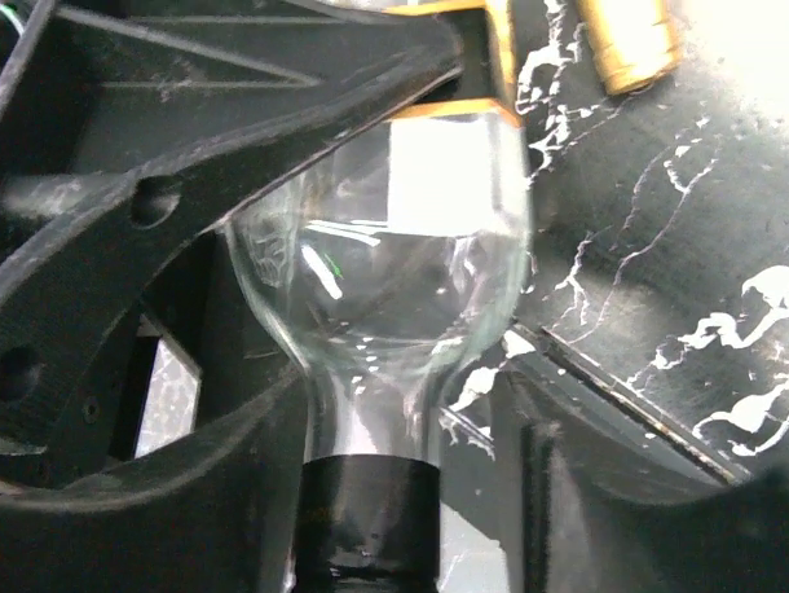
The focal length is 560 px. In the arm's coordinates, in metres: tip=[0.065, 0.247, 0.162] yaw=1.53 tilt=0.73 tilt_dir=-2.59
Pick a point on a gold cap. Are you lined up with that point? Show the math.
Gold cap: at (633, 33)
Where the gripper would land if lowered vertically: (404, 382)
Error right in the image ≈ 0.036 m
Error up in the image ≈ 0.101 m
Image right, in the arm's axes = (cos(yaw), sin(yaw)) = (cos(1.53), sin(1.53)) = (0.041, 0.999)
Image up, in the arm's axes = (-sin(yaw), cos(yaw)) = (-0.999, 0.041)
Move = error right × image right + error up × image up = 0.036 × (0.041, 0.999) + 0.101 × (-0.999, 0.041) = (-0.099, 0.040) m
New position = tip + move = (0.065, 0.247) + (-0.099, 0.040) = (-0.034, 0.287) m
Length of the move = √((-0.099)² + 0.040²) = 0.107 m
Lined up (within 0.02 m)? 0.107 ≥ 0.02, so no
